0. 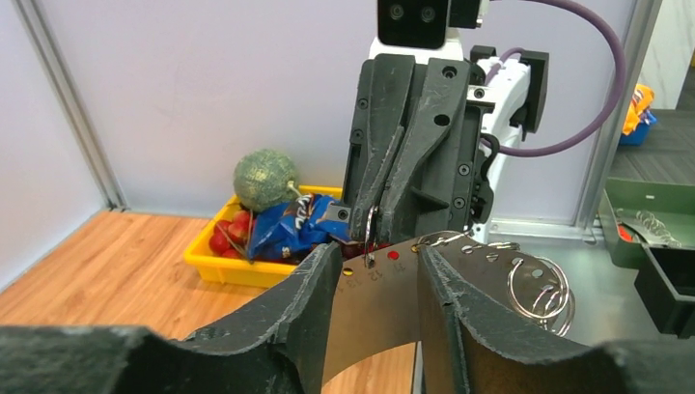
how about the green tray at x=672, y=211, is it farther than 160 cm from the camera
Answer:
No
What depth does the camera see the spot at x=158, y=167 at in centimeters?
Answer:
93.3
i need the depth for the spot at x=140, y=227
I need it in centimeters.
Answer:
87.8
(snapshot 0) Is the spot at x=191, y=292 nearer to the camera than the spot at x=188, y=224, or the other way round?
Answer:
spot at x=191, y=292
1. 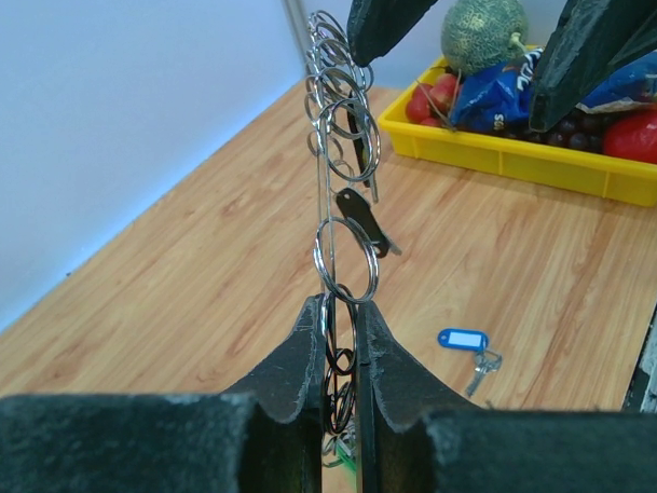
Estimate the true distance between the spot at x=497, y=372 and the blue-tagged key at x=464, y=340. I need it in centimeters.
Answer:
4.4
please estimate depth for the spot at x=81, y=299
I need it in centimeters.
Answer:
65.8
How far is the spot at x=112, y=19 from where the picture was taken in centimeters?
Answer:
68.5
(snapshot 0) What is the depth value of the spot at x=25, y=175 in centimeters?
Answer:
80.0
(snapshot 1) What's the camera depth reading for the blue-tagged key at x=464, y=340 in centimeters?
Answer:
44.4
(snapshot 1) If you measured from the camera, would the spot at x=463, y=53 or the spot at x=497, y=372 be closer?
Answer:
spot at x=497, y=372
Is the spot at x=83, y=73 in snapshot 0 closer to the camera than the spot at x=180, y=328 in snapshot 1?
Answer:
No
